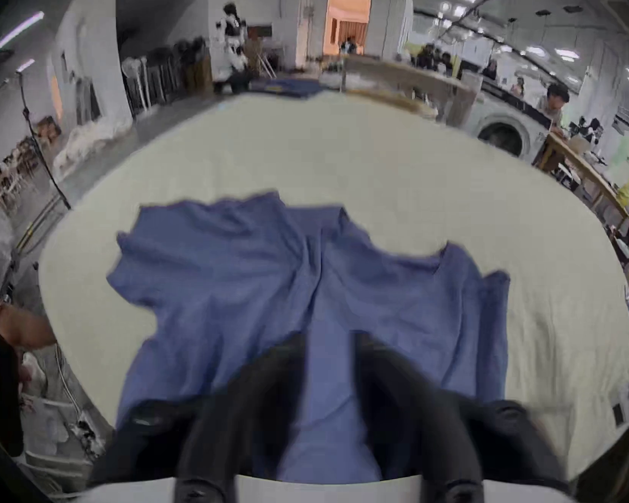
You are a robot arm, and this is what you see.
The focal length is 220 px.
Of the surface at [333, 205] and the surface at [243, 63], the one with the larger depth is the surface at [243, 63].
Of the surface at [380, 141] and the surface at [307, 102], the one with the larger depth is the surface at [307, 102].
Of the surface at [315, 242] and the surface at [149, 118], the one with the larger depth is the surface at [149, 118].
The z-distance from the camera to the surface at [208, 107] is 2312 mm.
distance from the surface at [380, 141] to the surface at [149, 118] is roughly 3660 mm
